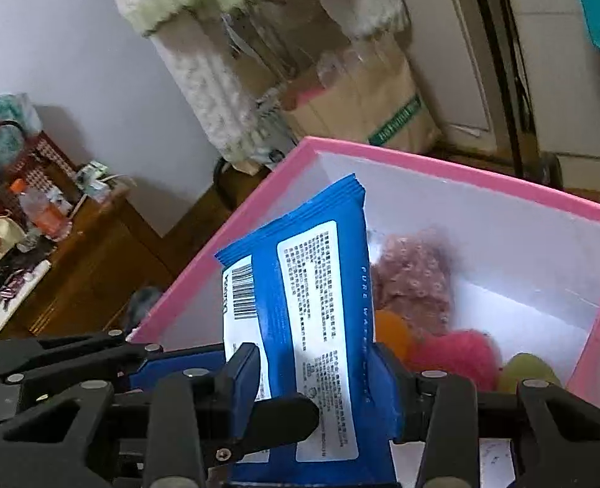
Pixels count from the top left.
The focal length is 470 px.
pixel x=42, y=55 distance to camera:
1055 mm
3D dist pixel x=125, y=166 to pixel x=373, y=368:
1348 mm
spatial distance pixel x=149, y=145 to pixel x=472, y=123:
961 mm
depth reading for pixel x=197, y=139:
1469 mm
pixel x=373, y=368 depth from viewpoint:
140 mm
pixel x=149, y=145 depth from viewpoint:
1369 mm
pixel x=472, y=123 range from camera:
1183 mm
